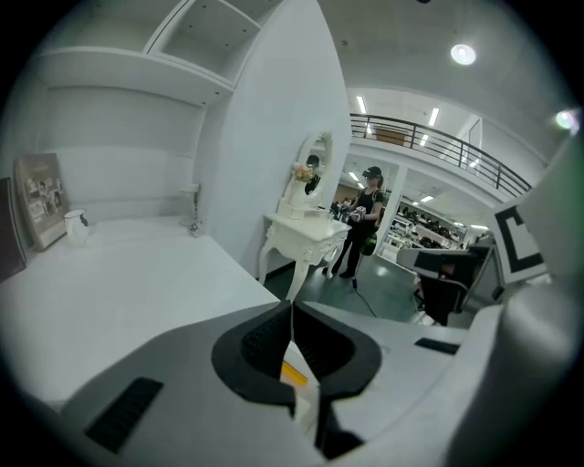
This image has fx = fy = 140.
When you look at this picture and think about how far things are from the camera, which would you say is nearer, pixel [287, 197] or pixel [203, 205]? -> Pixel [203, 205] is closer to the camera.
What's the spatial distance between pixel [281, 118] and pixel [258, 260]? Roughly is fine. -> The distance is about 1.13 m.
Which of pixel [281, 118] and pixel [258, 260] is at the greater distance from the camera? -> Pixel [258, 260], it's more distant.
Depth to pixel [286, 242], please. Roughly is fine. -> It's roughly 0.98 m from the lens.
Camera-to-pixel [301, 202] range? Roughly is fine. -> 1.13 m, roughly.
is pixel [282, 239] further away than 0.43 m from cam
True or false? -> True.
